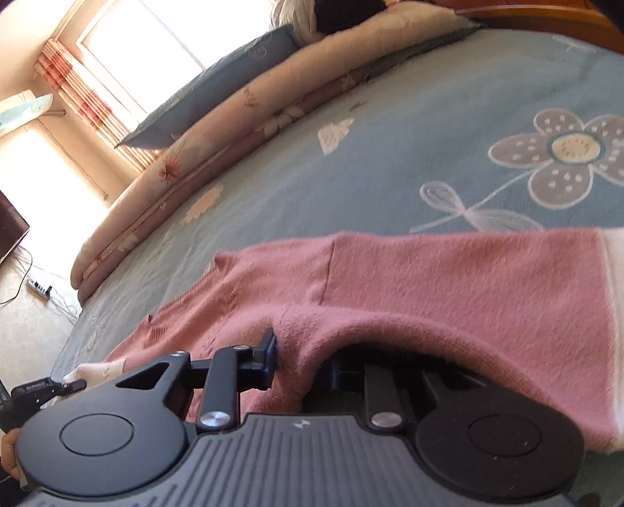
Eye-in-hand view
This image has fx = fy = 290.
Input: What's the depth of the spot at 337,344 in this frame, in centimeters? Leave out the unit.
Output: 9.7
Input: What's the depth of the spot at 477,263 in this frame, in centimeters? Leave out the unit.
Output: 13.6
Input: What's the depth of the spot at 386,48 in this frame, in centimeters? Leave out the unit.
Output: 53.7
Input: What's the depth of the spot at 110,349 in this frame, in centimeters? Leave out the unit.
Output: 46.5
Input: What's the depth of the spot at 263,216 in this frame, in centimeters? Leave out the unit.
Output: 38.0
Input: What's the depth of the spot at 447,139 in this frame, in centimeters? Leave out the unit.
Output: 24.3
